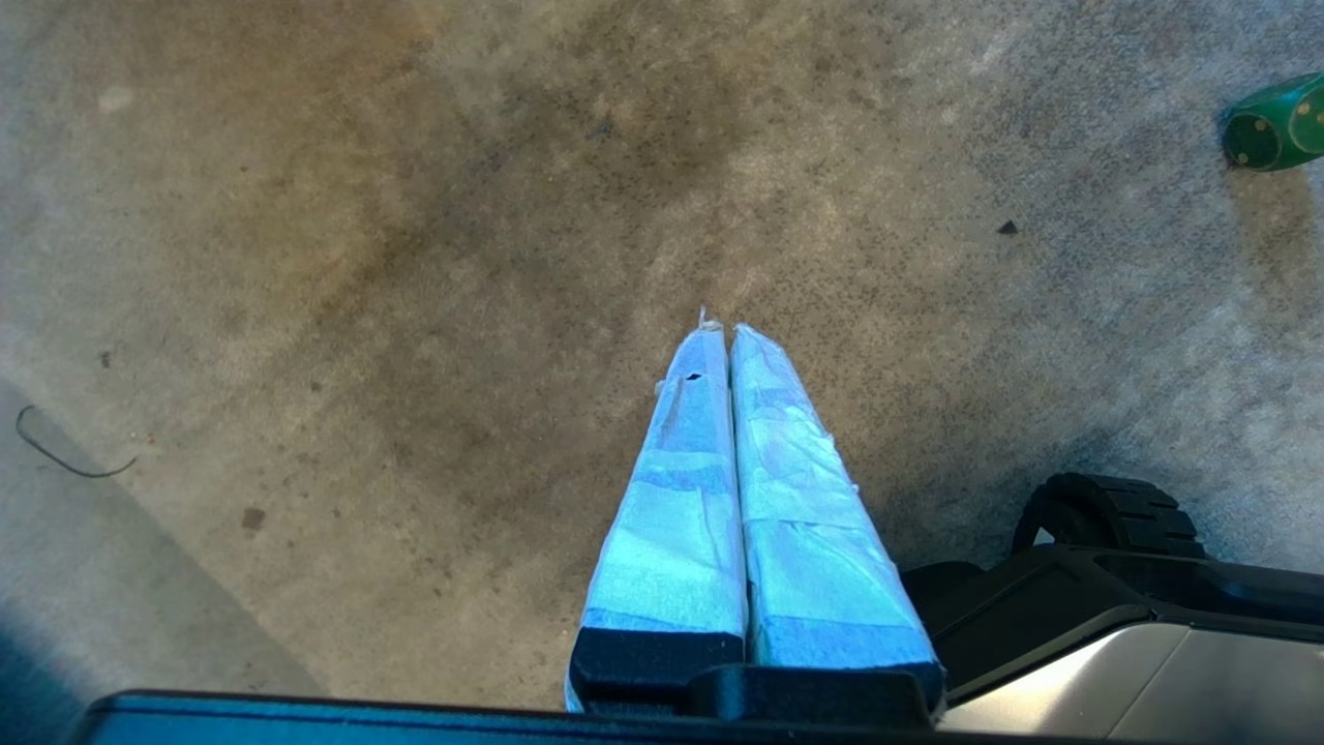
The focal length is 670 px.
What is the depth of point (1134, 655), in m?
0.318
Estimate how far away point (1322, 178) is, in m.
0.494
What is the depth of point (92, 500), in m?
0.574
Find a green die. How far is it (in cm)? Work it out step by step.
Pixel: (1279, 136)
Edge pixels: (1266, 88), (1292, 167)
Apparent span = sqrt((1292 - 1266)^2 + (167 - 88)^2) = 83 px
Real span: about 5.6 cm
Depth = focal length * real span / apparent span = 670 * 5.6 / 83 = 45.2 cm
